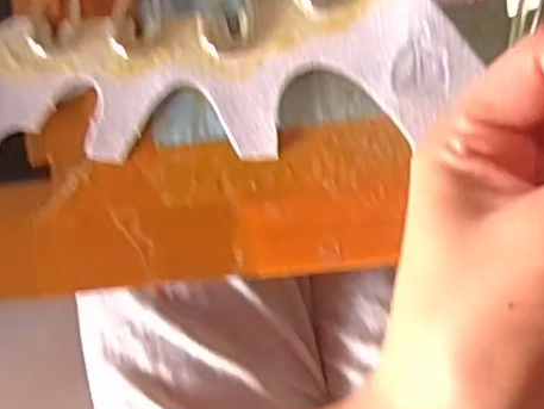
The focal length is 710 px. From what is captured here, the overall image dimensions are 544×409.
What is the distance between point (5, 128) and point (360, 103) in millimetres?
137

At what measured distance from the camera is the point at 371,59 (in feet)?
0.823

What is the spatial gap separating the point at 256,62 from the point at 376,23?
0.153 feet

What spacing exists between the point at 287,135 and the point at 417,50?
5.7cm

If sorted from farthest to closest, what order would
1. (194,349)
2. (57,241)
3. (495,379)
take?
(194,349) > (57,241) > (495,379)

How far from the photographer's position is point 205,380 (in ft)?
1.436

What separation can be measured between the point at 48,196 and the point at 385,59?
140 millimetres

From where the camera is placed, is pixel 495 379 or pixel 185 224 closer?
pixel 495 379

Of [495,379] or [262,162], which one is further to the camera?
[262,162]

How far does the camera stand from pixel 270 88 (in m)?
0.261

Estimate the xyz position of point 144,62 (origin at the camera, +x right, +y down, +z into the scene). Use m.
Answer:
(-0.048, -0.054, 0.275)

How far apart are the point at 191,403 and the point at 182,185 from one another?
20.6 centimetres

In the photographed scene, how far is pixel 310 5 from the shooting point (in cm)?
26.1

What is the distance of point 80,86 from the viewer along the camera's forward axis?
0.281 m

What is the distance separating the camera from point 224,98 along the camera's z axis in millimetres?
266

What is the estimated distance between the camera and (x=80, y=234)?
282 millimetres

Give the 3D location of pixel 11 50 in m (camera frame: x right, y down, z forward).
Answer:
(-0.099, -0.060, 0.286)

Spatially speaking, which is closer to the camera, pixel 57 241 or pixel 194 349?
pixel 57 241

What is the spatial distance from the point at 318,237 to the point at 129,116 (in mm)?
86

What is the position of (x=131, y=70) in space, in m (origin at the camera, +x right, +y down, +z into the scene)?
(-0.052, -0.051, 0.276)

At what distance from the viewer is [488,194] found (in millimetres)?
175

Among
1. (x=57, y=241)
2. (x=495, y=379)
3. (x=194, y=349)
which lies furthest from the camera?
(x=194, y=349)

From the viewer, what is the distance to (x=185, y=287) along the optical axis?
1.423 ft
